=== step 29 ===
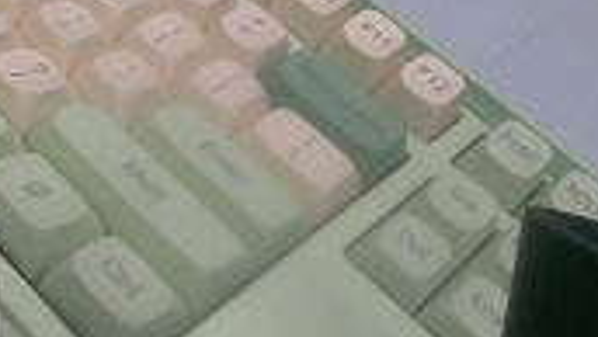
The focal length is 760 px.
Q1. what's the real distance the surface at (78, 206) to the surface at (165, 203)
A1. about 1.7 cm

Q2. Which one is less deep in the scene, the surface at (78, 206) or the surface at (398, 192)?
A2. the surface at (78, 206)

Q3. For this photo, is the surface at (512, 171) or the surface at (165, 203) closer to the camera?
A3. the surface at (165, 203)

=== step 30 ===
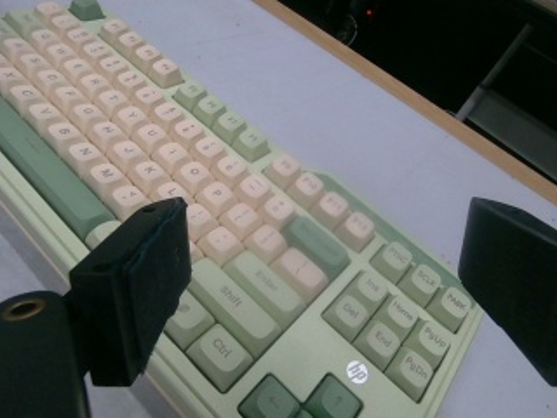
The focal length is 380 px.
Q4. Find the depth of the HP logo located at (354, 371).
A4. about 16.8 cm

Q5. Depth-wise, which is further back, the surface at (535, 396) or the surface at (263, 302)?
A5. the surface at (535, 396)

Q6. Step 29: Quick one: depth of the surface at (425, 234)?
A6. about 16.5 cm

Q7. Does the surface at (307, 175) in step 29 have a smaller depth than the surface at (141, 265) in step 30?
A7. no

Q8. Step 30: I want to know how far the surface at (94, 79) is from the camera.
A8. about 24.2 cm

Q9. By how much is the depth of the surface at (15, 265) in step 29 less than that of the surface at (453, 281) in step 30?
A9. 8.5 cm

